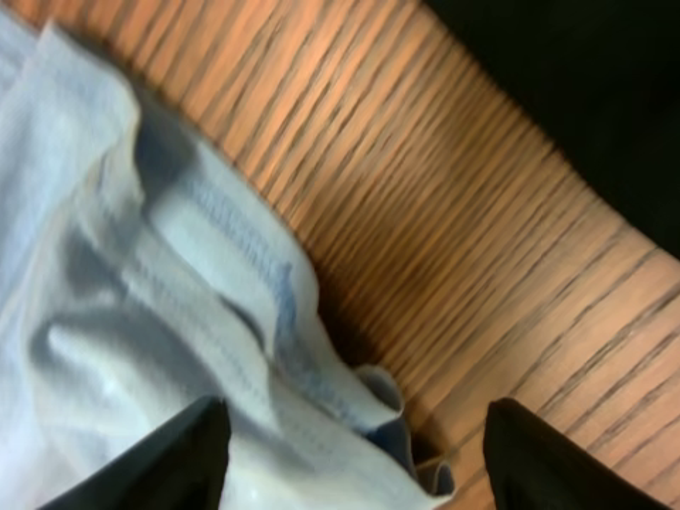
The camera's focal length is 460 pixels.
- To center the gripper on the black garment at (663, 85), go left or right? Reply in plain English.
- For alignment with the black garment at (663, 85), the direction of travel is right.
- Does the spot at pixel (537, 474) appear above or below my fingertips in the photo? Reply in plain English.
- In the photo, the spot at pixel (537, 474) is below the fingertips.
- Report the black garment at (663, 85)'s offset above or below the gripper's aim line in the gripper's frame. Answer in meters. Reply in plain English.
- In the gripper frame, the vertical correction needed to align with the black garment at (663, 85) is 0.06 meters up.
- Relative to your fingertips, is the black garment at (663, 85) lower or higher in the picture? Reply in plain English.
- In the picture, the black garment at (663, 85) appears higher than the fingertips.
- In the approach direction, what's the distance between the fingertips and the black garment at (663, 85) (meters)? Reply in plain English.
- The approach-axis offset between the TCP and the black garment at (663, 85) is 0.03 meters.
